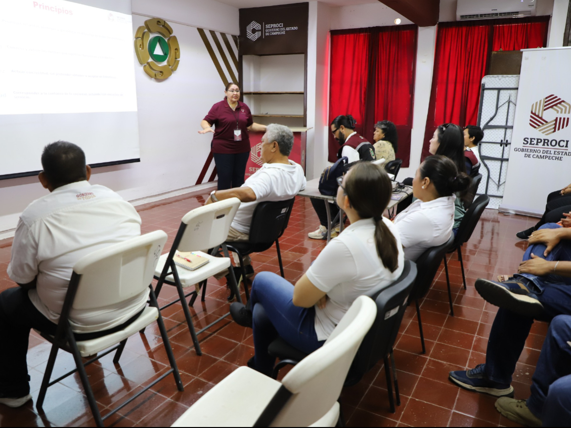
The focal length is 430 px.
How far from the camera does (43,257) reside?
172 cm

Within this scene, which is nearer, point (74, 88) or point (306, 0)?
point (74, 88)

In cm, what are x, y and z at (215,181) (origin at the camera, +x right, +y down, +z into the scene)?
(-129, -60, 790)

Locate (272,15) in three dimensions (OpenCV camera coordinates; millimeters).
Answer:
(-238, -3519, 7612)

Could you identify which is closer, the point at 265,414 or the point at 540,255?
the point at 265,414

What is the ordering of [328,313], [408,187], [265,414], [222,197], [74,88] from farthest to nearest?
[74,88], [408,187], [222,197], [328,313], [265,414]

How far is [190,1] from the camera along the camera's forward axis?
672 cm

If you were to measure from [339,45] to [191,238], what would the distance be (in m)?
6.29

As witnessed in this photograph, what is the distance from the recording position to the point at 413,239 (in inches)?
94.3

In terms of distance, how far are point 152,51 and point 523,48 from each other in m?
5.38

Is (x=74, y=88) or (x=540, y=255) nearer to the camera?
(x=540, y=255)

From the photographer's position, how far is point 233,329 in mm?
2794

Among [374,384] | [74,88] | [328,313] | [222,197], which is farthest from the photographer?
[74,88]

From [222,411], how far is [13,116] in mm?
4429

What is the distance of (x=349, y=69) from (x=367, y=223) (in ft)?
21.3

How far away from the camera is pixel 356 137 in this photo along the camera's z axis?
4679 millimetres

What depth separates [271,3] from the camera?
24.5ft

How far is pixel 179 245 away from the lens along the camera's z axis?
7.65ft

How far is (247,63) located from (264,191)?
5.94 metres

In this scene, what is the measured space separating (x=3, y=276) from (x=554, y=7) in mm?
7116

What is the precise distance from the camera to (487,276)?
379 centimetres

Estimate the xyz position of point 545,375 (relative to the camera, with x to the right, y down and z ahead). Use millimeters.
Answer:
(1113, 695, 1852)

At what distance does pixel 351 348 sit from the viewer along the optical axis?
3.64 feet
